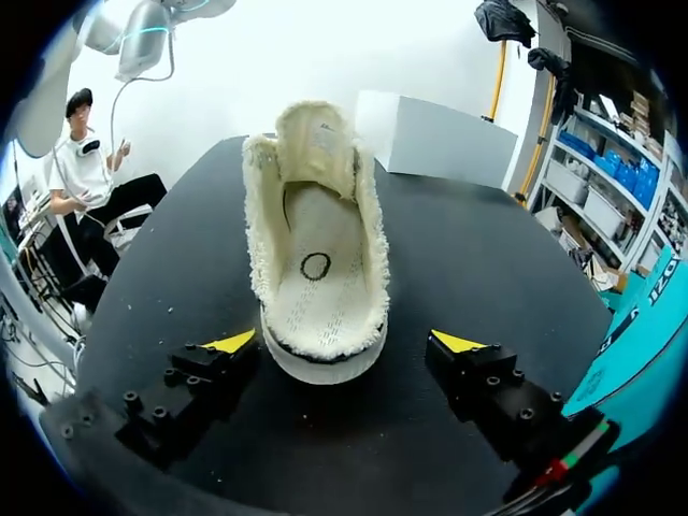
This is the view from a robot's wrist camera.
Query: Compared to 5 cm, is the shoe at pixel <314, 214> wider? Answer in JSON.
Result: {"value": true}
